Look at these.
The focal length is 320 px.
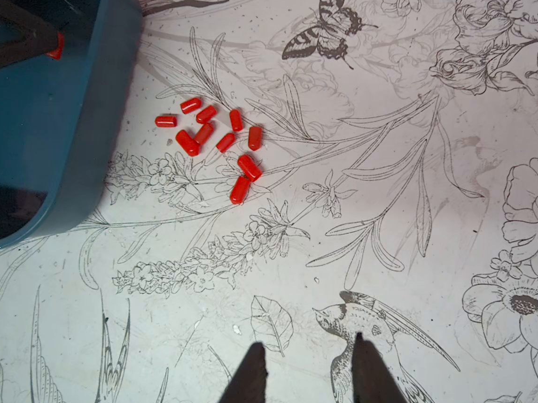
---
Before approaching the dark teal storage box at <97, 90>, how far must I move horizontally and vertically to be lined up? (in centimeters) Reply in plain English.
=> Move the gripper 16.5 cm to the left and 3.7 cm up.
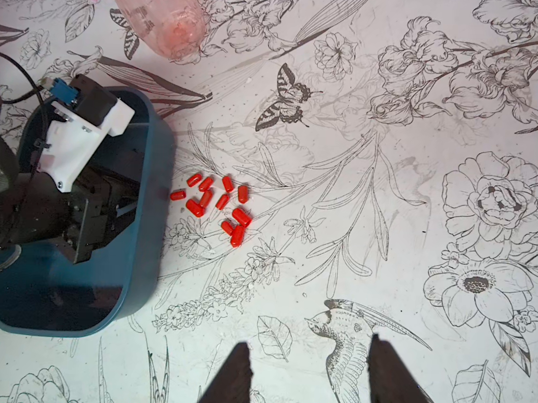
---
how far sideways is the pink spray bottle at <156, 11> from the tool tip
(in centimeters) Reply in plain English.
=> Around 18.3 cm to the left.
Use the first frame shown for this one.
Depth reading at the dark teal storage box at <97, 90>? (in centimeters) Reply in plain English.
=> Approximately 24.2 cm.
